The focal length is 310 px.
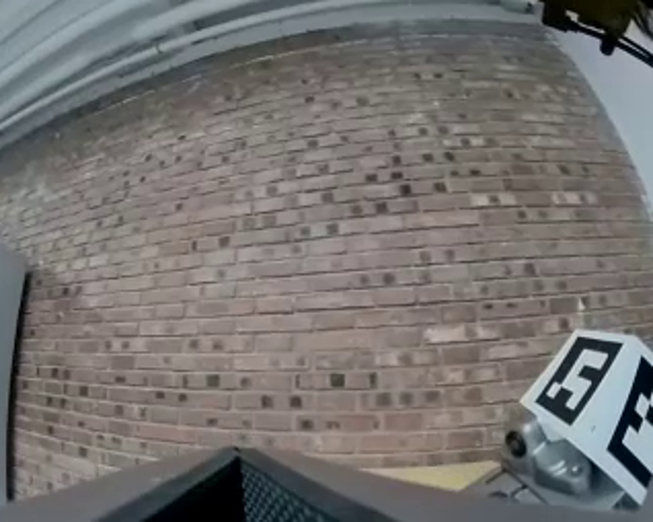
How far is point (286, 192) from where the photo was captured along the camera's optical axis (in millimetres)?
1103

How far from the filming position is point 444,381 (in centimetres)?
86.7

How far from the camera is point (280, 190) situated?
110.7cm

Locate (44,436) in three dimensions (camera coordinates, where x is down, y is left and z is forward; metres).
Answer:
(0.699, 1.092, 0.776)

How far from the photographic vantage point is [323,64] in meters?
1.34

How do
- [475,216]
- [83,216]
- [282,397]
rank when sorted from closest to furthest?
[282,397], [475,216], [83,216]

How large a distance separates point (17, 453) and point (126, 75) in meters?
2.12

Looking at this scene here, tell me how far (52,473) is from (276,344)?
1.07 m

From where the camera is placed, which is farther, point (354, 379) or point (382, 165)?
point (382, 165)

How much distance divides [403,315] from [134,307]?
3.014 feet

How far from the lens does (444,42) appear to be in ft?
4.51

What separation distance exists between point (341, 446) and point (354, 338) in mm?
317

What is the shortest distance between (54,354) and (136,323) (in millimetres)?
446

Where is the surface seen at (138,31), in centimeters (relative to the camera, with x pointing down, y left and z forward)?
(-116.5, 82.0, 117.4)

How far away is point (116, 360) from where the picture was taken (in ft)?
2.94

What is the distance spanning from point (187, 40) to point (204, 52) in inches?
6.57

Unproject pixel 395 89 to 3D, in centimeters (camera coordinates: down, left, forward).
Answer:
(-70.1, -30.5, 126.1)

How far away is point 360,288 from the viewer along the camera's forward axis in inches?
38.13

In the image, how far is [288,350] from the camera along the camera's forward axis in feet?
2.97

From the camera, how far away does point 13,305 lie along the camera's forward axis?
2.913 feet

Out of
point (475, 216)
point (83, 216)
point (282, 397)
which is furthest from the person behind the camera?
point (83, 216)

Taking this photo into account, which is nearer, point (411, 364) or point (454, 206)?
point (411, 364)

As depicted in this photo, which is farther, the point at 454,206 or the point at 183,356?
the point at 454,206
